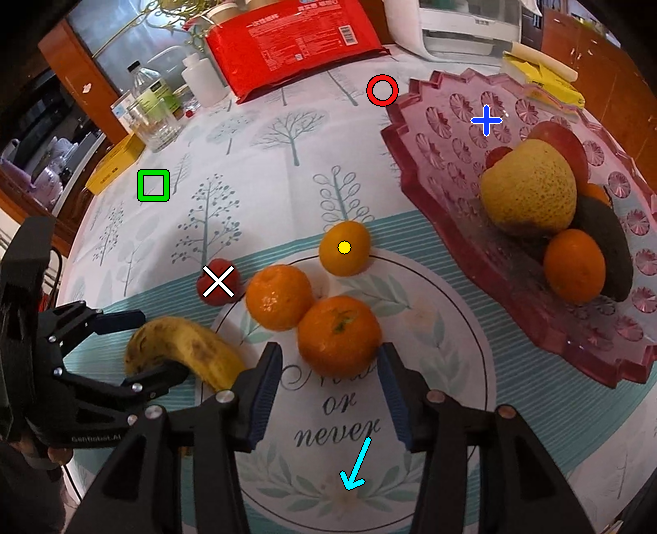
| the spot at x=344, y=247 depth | 14.6 cm. |
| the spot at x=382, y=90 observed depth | 25.9 cm. |
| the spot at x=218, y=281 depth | 15.7 cm. |
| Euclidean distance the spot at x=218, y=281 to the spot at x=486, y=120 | 26.5 cm. |
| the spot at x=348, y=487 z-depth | 11.4 cm. |
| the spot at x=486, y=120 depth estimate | 16.1 cm. |
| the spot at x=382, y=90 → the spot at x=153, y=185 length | 35.8 cm. |
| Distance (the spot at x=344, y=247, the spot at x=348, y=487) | 14.8 cm. |
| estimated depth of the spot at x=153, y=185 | 29.1 cm. |
